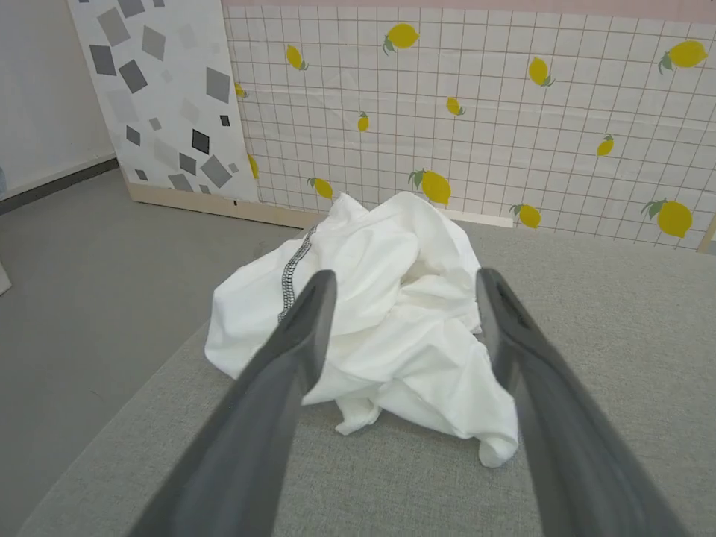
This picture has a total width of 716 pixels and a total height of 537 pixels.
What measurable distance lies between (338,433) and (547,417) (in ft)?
0.61

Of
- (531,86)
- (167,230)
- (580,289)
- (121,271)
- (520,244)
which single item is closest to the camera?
(580,289)

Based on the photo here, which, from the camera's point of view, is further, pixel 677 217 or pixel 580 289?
pixel 677 217

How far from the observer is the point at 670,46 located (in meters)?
0.63

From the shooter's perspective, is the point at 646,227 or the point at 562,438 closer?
the point at 562,438

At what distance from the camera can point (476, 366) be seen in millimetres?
225

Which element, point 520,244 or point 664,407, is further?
point 520,244

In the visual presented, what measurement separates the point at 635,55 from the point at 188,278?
1.18 m

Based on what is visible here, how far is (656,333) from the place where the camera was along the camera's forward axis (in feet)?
0.91

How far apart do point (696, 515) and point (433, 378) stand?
0.518 feet

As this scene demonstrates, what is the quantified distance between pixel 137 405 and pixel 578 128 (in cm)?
91.6

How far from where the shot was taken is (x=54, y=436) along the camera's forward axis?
682 mm

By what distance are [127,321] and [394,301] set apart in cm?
88.1

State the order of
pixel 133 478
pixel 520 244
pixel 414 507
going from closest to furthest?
pixel 414 507
pixel 133 478
pixel 520 244

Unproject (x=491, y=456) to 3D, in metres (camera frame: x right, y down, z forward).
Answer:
(0.077, 0.110, 0.209)

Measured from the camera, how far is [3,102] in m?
1.30

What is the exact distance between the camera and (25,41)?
1.30 meters

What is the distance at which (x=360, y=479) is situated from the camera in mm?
215

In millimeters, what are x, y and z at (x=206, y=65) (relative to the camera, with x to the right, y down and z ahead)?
(-408, -551, 998)

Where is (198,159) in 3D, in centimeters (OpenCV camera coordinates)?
(-50.6, -34.9, 119.2)

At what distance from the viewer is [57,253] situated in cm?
118.4

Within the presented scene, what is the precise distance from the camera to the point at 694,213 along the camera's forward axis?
30.22 inches

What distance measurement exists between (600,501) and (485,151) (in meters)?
0.92
